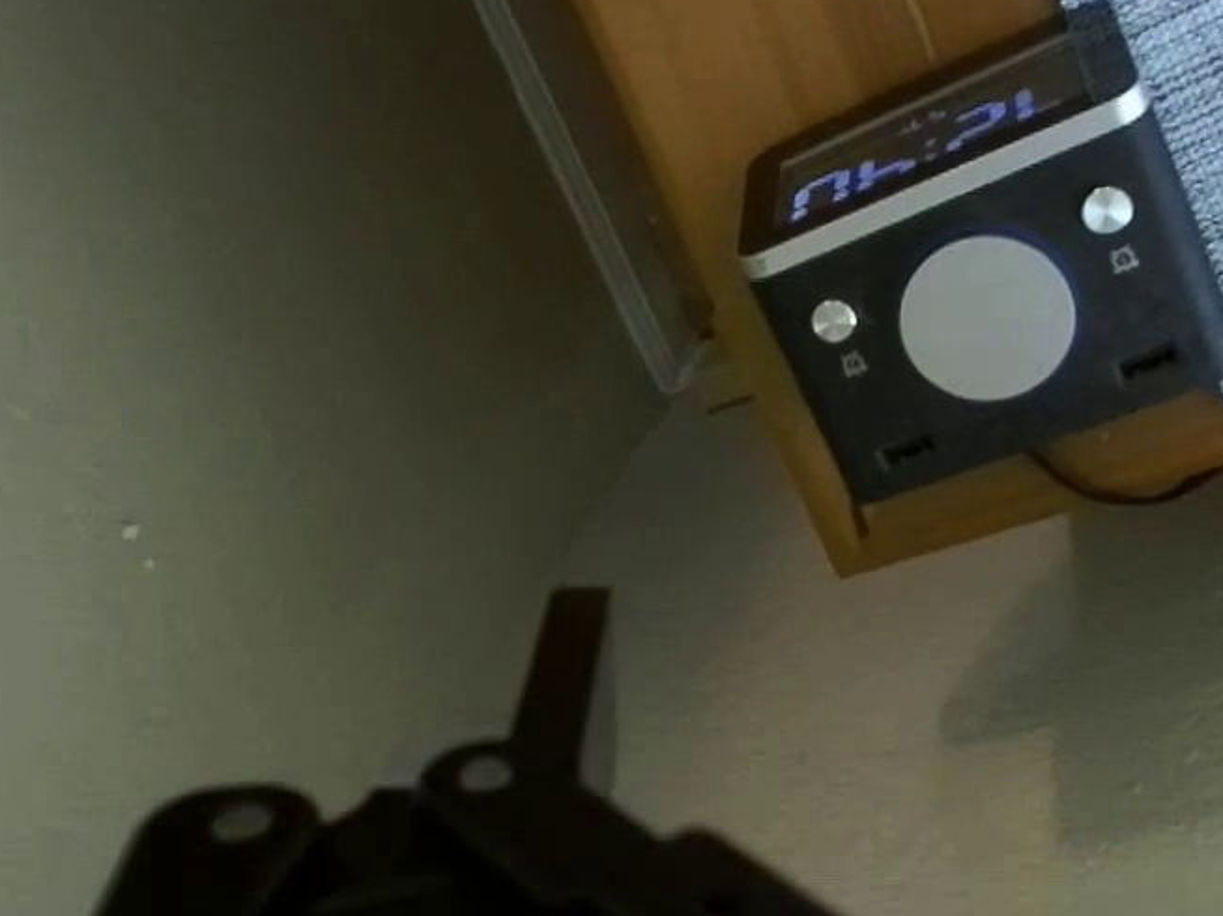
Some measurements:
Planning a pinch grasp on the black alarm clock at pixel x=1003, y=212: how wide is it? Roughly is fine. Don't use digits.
ten centimetres
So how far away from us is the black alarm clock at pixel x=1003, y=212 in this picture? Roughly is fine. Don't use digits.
thirty centimetres
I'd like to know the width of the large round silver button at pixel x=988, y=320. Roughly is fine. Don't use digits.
four centimetres
